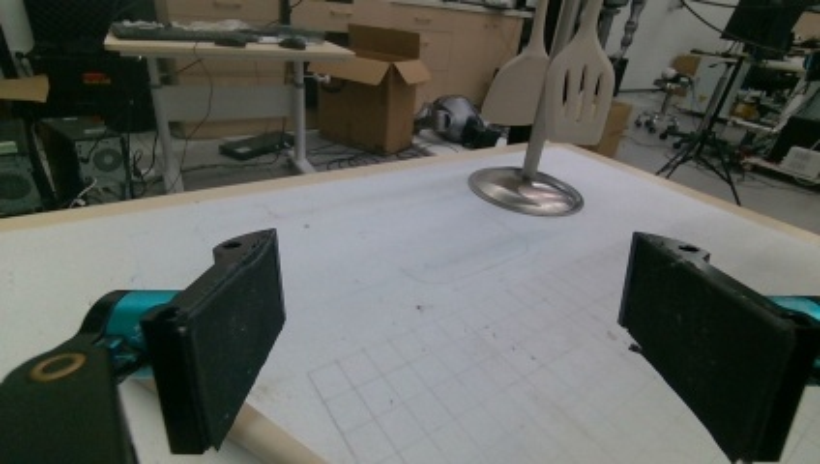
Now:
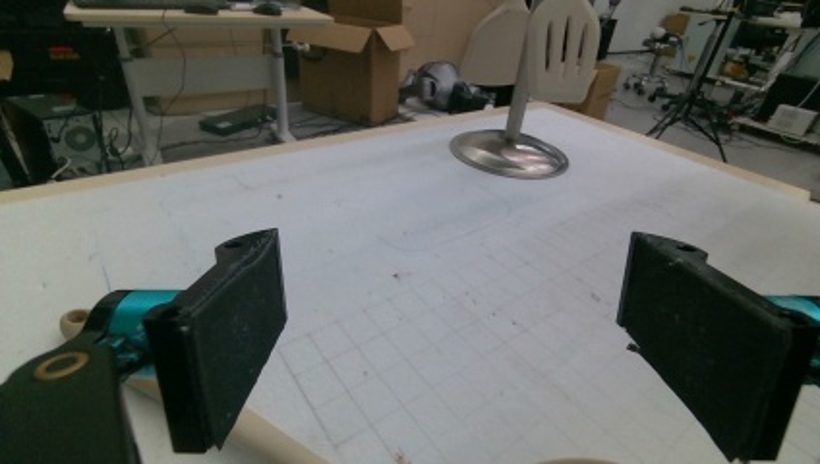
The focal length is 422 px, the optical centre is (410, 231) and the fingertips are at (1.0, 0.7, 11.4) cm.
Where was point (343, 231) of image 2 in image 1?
[367, 261]
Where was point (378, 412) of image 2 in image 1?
[403, 440]
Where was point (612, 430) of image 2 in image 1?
out of view
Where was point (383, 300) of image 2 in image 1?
[407, 331]
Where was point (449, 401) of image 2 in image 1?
[472, 432]
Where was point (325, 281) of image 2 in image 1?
[352, 310]
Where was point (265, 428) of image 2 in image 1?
[299, 450]
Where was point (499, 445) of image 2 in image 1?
out of view
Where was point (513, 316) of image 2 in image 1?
[532, 351]
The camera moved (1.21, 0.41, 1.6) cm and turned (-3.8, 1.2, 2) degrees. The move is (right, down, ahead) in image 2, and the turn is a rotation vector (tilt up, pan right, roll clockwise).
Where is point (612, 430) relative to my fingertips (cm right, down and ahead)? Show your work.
In image 1: out of view, so can't triangulate
Estimated depth ≈ 21.5 cm
Right of the camera ≈ 10.4 cm
Down from the camera ≈ 10.3 cm
From the fingertips = (right, down, depth) - fingertips = (10.4, 10.3, 21.5) - (1.0, 0.7, 11.4) = (9.4, 9.6, 10.1) cm
Is that point where the fingertips would close? no
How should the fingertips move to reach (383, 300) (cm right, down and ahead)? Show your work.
In image 1: (407, 331)
Lens distortion: small
With the camera's turn undone = (407, 331) rotated by (3.8, -1.2, -2) degrees = (401, 302)
Shift in x = 401 - 383 = 18 px
Pixels from centre = 401 - 410 = -9 px
Depth = (focal length * move right - pixels from centre * move ahead) / shift = (422 * 1.21 - (-9) * 1.6) / 18 = (510.62 - (-14.4)) / 18 = 525.02 / 18 = 29.2 cm
Right of the camera = (x - centre x) * depth / focal length = (383 - 410) * 29.2 / 422 = -1.9 cm
Down from the camera = (y - centre y) * depth / focal length = (300 - 231) * 29.2 / 422 = 4.8 cm
From the fingertips = (right, down, depth) - fingertips = (-1.9, 4.8, 29.2) - (1.0, 0.7, 11.4) = (-2.9, 4.1, 17.8) cm
Is that point where the fingertips would close? no
